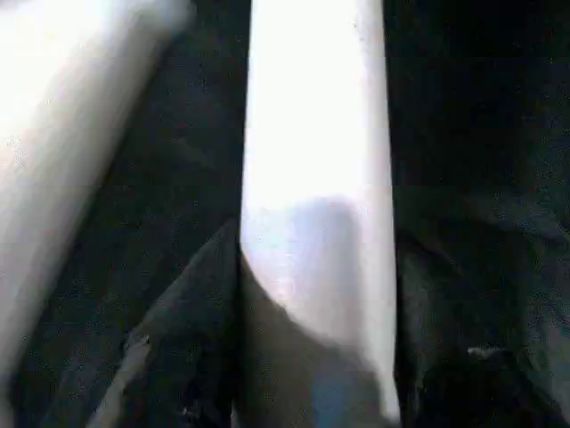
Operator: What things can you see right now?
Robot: Two long white pieces, dark gripper fingers, black background material
Operator: i need the depth for point (353, 382)
Robot: Around 7.6 cm.
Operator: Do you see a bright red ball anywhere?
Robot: No, I don't see a red ball.
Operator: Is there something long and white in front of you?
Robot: Yes, a long white piece runs up the middle of your view.
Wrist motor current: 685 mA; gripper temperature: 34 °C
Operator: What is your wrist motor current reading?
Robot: 685 mA
Operator: Let me know the depth of point (320, 170).
Robot: Around 8.5 cm.
Operator: Is point (350, 346) in excess of 13 cm from the lens? Write 1 for yes and 0 for no.
Robot: 0
